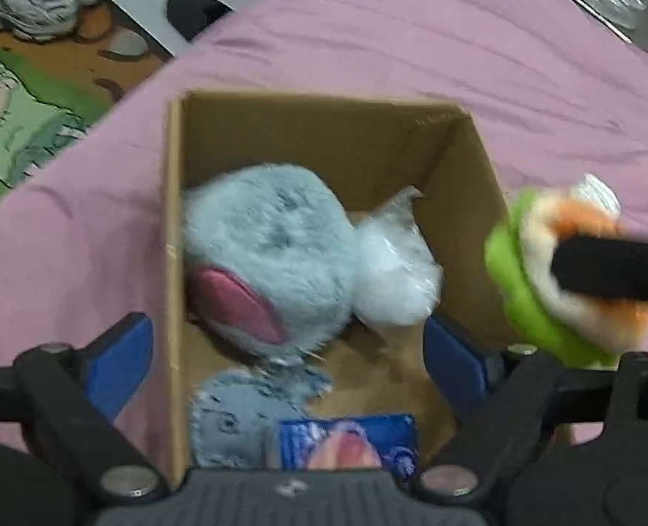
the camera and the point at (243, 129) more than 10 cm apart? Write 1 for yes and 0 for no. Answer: 1
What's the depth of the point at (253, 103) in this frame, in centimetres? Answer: 25.1 cm
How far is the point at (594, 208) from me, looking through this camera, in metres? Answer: 0.152 m
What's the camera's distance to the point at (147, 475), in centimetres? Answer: 6.4 cm
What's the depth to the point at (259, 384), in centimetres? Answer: 24.8 cm
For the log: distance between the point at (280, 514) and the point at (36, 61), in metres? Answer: 1.073 m
